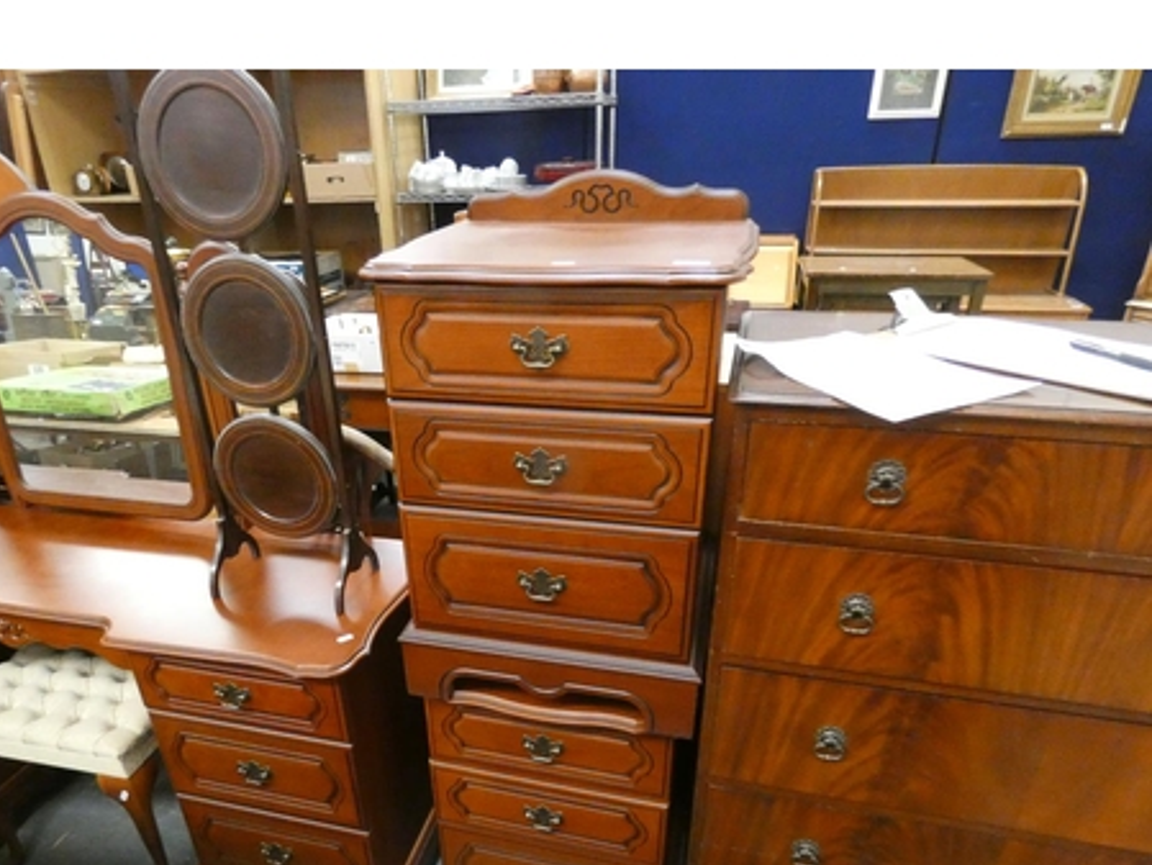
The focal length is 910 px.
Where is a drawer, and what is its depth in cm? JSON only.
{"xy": [555, 347], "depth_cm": 110.6}
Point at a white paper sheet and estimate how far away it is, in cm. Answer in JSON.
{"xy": [883, 373], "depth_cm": 108.1}
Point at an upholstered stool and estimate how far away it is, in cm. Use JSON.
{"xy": [57, 735], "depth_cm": 161.2}
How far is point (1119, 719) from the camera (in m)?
1.099
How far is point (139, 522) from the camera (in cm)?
181.9
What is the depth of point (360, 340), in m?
2.267
